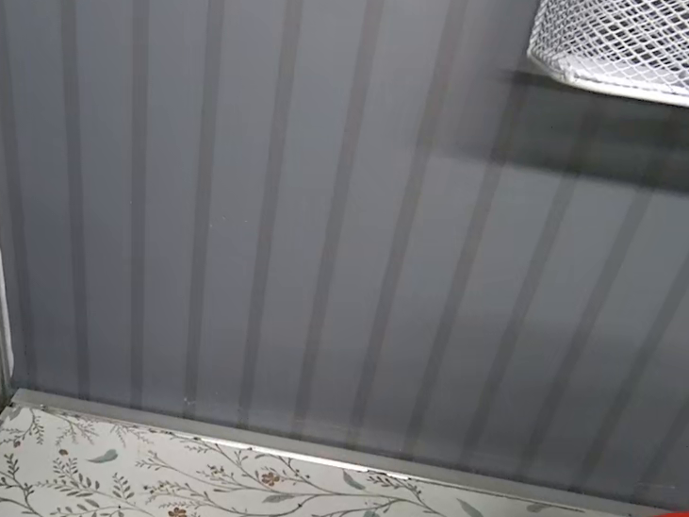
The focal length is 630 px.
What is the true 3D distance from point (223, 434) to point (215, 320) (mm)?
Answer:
Approx. 106mm
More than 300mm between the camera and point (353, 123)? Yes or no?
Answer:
Yes
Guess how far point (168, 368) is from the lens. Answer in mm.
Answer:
Approx. 608mm
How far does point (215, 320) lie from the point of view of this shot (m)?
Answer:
Approx. 0.586m
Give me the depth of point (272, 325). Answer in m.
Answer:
Approx. 0.586m
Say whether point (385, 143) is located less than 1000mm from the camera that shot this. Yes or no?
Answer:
Yes
